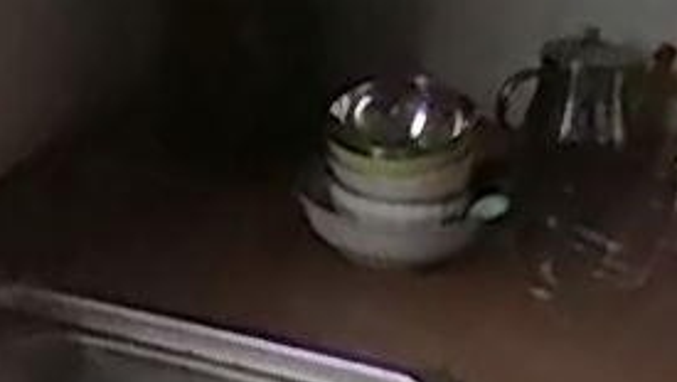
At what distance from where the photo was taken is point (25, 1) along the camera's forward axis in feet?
3.986

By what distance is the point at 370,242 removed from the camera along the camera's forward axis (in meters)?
1.161

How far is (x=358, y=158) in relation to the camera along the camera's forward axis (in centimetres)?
112.3

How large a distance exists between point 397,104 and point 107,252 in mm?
315

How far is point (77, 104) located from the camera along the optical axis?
124.2 centimetres

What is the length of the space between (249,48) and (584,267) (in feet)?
1.063

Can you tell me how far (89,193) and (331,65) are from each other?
277mm

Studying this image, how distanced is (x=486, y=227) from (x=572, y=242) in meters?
0.123

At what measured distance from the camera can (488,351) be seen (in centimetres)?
120.4

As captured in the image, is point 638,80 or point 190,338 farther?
point 638,80

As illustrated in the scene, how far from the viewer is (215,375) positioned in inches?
42.07

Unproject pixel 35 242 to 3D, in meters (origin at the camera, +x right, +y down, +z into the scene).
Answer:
(-0.266, 0.045, 1.290)

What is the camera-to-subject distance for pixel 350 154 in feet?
3.719

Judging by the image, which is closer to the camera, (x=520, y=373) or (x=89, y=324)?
(x=89, y=324)

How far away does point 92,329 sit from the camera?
3.548ft

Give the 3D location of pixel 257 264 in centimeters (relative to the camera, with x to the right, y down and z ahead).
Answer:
(-6.8, 6.1, 123.6)

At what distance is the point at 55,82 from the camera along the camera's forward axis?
1.240 metres

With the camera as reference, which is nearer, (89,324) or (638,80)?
(89,324)

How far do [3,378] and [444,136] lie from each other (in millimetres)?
375

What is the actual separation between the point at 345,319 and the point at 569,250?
19.1 cm

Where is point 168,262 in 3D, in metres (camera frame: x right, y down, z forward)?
(-0.146, 0.062, 1.277)
